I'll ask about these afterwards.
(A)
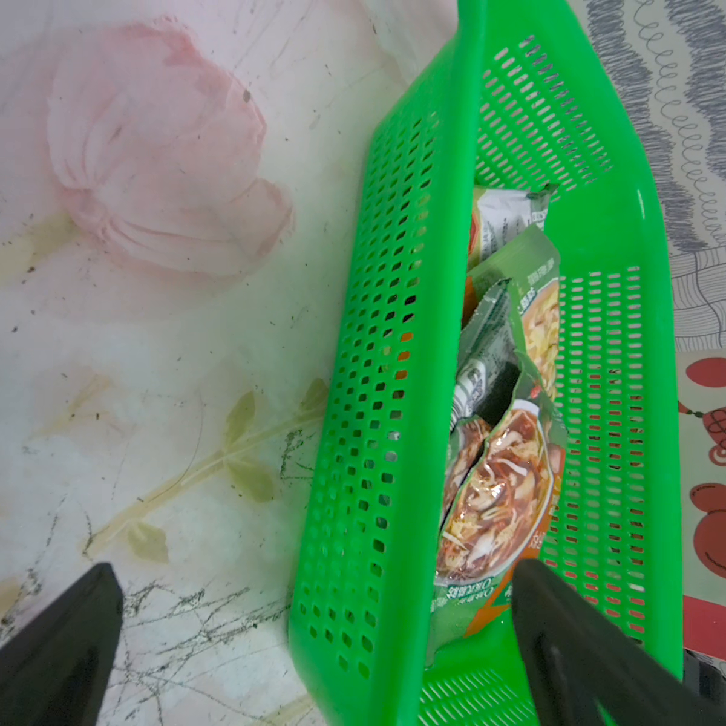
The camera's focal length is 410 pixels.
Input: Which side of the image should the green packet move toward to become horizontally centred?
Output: left
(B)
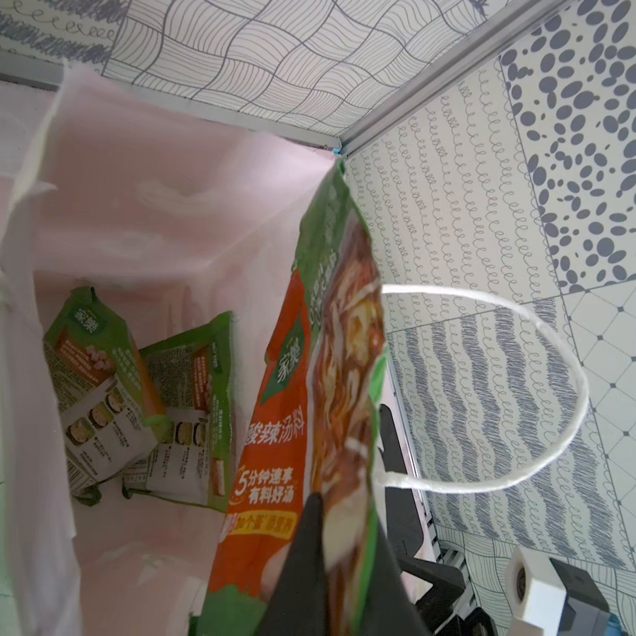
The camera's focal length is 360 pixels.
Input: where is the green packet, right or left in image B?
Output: left
